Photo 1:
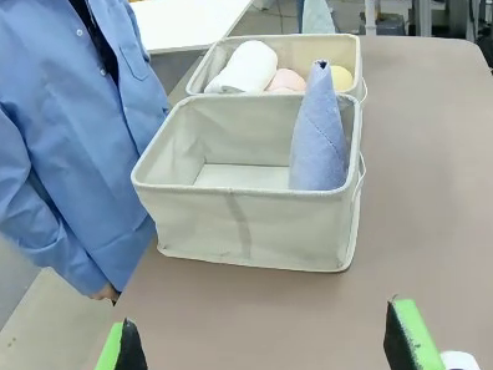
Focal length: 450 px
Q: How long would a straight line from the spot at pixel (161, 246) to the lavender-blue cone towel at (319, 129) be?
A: 27.3 cm
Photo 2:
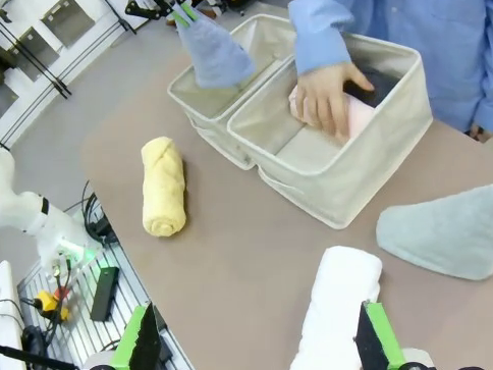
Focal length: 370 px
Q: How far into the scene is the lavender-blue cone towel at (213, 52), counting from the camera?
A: 59.6 cm
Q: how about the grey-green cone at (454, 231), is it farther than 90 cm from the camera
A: No
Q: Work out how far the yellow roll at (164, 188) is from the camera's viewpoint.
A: 70.2 cm
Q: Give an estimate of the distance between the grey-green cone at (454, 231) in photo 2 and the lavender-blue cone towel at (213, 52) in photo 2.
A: 45.8 cm
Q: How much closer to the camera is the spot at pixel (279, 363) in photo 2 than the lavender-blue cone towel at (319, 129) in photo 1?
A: 9.2 cm
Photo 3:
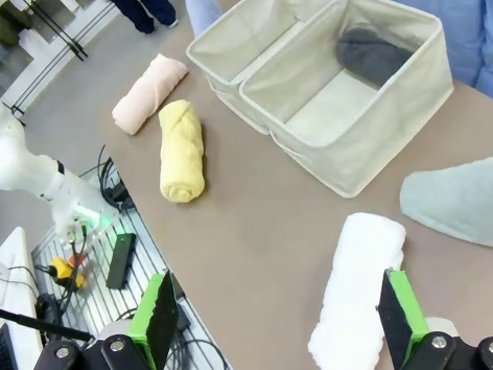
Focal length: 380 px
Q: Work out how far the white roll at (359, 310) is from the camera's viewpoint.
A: 42.2 cm
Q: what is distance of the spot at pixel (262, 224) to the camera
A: 63.1 cm
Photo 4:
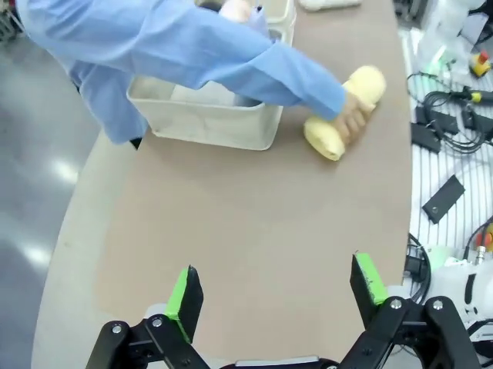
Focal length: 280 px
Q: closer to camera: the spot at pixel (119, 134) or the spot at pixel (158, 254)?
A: The spot at pixel (158, 254)
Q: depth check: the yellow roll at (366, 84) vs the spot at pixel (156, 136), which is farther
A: The spot at pixel (156, 136)
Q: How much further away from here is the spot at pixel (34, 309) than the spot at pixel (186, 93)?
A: 74.8 cm
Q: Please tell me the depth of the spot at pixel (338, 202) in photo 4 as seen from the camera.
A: 50.7 cm
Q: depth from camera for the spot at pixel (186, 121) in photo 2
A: 90.7 cm
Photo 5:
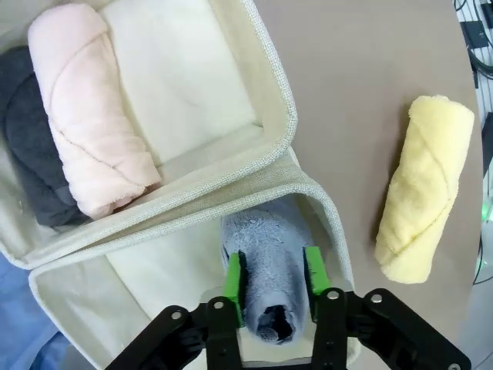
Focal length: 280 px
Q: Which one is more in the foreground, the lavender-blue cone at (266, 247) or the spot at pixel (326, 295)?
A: The spot at pixel (326, 295)
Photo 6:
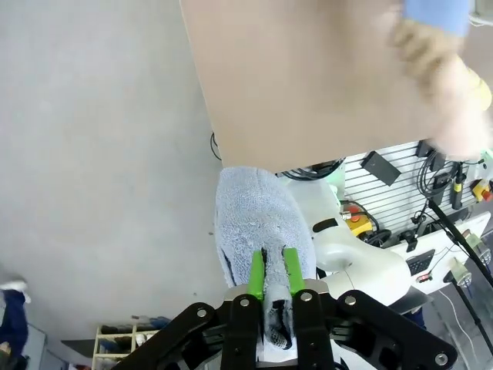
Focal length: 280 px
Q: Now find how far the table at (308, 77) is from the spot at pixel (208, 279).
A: 205.2 cm
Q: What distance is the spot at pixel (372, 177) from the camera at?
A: 79.3 cm
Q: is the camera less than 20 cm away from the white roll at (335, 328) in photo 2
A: No
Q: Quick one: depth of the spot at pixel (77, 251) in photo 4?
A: 145.8 cm
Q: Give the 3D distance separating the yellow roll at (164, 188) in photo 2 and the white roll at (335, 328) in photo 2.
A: 42.3 cm
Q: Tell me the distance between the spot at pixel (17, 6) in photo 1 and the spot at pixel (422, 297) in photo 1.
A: 62.3 cm
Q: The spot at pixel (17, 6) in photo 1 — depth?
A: 48.4 cm
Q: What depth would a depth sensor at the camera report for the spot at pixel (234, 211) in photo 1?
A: 54.3 cm
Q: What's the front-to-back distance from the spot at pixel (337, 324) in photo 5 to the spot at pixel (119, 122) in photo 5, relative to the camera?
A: 14.1 cm
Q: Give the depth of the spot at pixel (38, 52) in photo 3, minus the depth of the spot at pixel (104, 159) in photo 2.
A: 284.8 cm
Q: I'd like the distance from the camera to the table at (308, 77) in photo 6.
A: 44.9 cm
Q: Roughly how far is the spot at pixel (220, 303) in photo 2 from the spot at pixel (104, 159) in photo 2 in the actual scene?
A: 59.5 cm
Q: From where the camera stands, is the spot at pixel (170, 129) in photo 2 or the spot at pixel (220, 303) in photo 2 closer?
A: The spot at pixel (220, 303) in photo 2
